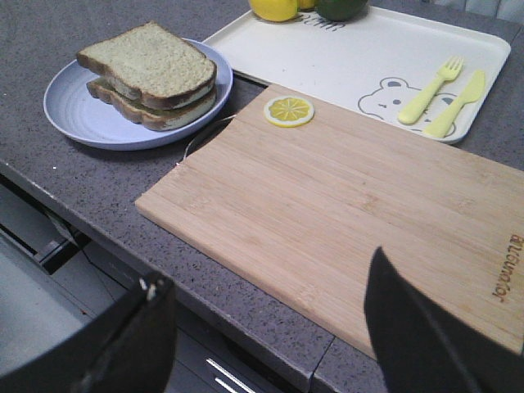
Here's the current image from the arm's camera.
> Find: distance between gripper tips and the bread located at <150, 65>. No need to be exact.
41 cm
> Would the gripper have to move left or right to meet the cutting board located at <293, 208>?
right
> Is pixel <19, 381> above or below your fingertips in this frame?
below
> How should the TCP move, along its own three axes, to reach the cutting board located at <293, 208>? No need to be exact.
right: 3 cm / down: 8 cm / forward: 24 cm
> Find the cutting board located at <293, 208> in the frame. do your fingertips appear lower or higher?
lower
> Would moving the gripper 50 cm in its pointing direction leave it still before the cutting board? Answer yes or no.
no
